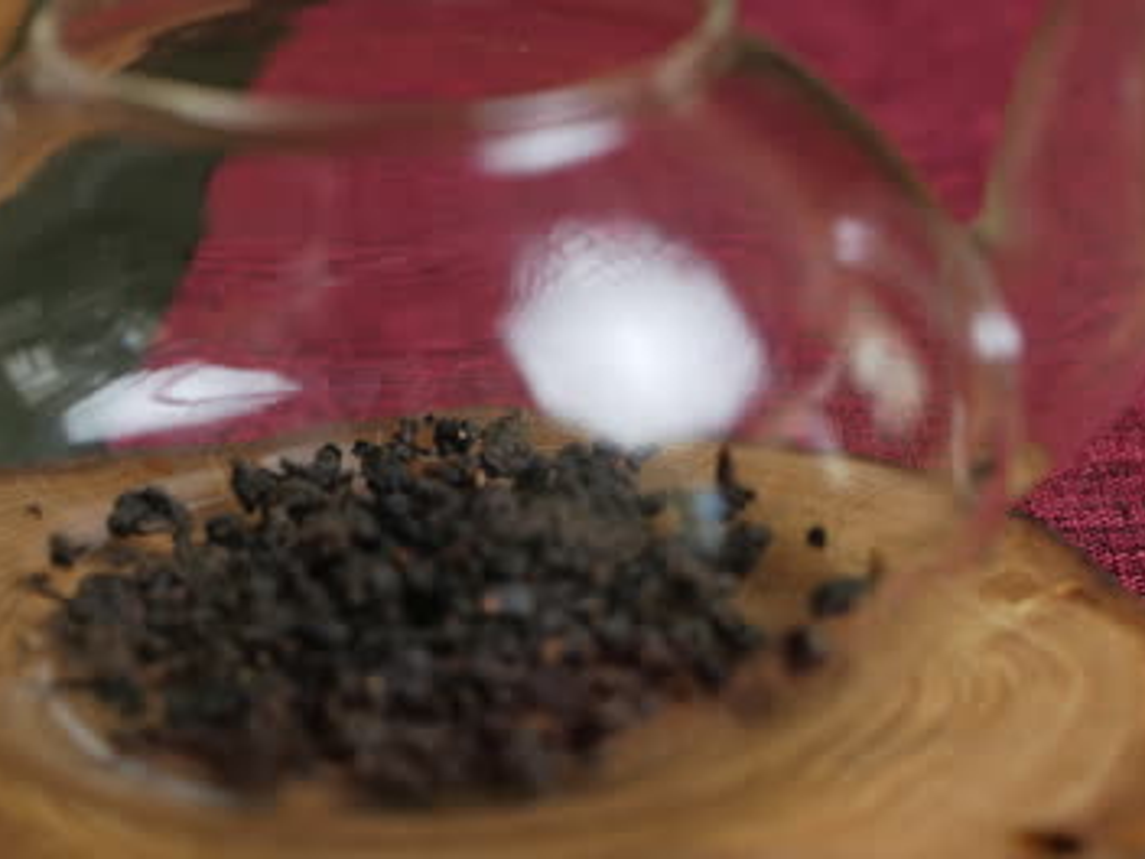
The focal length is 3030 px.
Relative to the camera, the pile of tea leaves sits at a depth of 25cm.
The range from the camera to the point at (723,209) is 25cm.
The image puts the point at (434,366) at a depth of 29cm.
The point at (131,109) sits 24cm from the camera.
